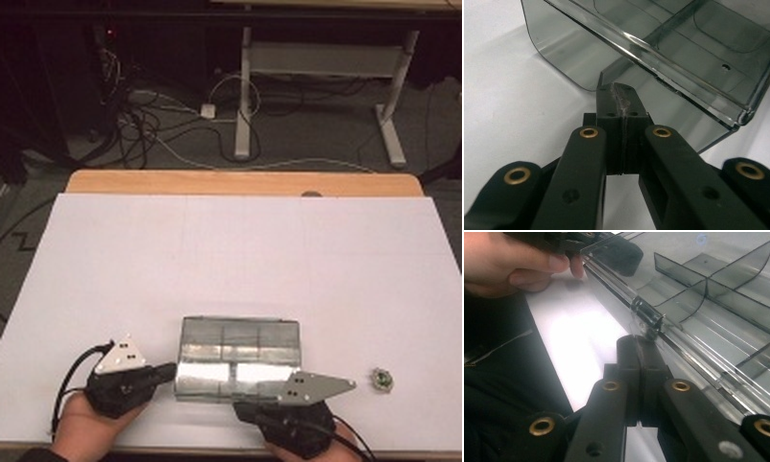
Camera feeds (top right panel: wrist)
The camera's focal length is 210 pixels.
Out of the point at 622,197 and the point at 554,94, which one is the farther away? Answer: The point at 554,94
I'd like the distance from the camera to the point at 497,39. Answer: Approximately 13.7 cm
I'd like the distance from the camera to the point at 560,71. Answer: Approximately 13.4 cm
Camera distance of the point at 485,164? Answer: Approximately 9.6 cm
How far is the point at 608,213 from where the picture was taken? Answer: Approximately 9.7 cm
